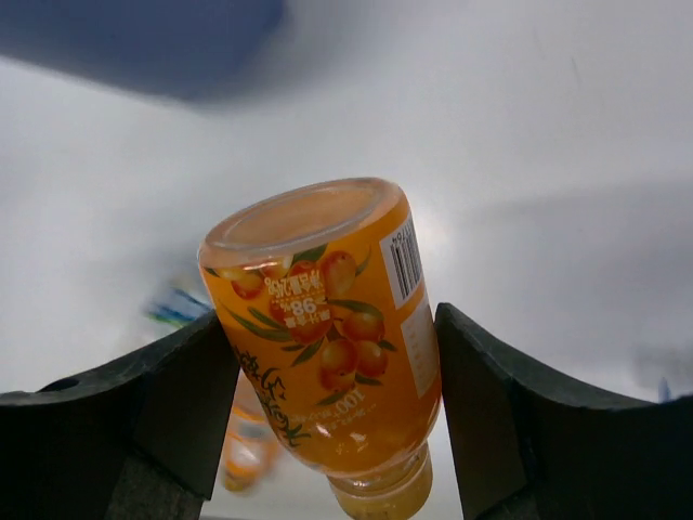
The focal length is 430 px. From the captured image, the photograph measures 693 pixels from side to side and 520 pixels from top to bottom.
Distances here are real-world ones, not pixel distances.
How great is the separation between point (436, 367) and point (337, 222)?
0.175 ft

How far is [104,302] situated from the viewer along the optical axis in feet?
1.60

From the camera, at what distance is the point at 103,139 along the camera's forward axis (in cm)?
46.8

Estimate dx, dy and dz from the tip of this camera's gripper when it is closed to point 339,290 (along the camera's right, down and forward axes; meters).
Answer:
(0.002, -0.011, -0.054)

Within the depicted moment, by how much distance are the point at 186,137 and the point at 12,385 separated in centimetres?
42.6

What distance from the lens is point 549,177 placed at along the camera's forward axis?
31.9cm

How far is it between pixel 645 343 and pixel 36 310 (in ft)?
2.14

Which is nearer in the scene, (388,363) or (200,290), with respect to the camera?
(388,363)

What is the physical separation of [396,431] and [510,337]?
0.829ft

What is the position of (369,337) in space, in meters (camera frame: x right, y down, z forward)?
(0.003, 0.019, 0.102)

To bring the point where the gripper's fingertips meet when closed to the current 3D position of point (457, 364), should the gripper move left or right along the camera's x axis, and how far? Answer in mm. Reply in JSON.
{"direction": "right", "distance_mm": 33}

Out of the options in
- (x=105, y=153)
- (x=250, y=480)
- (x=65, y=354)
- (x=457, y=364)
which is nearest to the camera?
(x=457, y=364)

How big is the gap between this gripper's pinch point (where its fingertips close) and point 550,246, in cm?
23.4

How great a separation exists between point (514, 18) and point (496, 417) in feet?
1.08

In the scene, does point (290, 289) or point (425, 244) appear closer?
point (290, 289)

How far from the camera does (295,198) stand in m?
0.13

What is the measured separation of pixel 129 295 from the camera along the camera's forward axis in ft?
1.55

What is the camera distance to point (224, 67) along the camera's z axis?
37.2cm

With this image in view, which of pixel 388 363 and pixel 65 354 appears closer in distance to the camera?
pixel 388 363

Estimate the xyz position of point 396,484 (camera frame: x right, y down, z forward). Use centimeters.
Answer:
(1.2, 6.8, 12.6)

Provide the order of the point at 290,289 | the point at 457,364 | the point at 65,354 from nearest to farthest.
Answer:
the point at 290,289, the point at 457,364, the point at 65,354

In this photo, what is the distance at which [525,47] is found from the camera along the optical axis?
31.8 cm

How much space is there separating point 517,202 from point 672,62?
0.445 ft

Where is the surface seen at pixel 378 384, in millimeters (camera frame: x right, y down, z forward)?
(6, 32, 106)

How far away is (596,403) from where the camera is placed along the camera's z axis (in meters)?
0.06

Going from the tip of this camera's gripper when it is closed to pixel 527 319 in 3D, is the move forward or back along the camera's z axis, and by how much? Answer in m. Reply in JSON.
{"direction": "forward", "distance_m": 0.183}

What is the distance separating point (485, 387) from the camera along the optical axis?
8.9 centimetres
